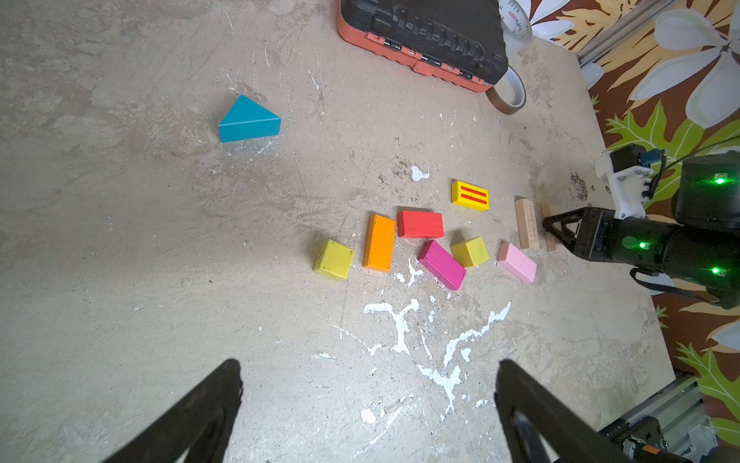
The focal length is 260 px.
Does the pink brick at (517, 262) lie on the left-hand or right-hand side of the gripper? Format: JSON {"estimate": "right"}
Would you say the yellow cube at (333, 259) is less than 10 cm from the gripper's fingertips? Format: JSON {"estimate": false}
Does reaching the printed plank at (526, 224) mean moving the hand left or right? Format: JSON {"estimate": "right"}
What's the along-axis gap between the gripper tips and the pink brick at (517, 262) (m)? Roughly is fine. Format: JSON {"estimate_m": 0.25}
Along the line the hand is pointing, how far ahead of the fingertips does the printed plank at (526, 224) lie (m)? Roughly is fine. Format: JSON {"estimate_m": 0.30}
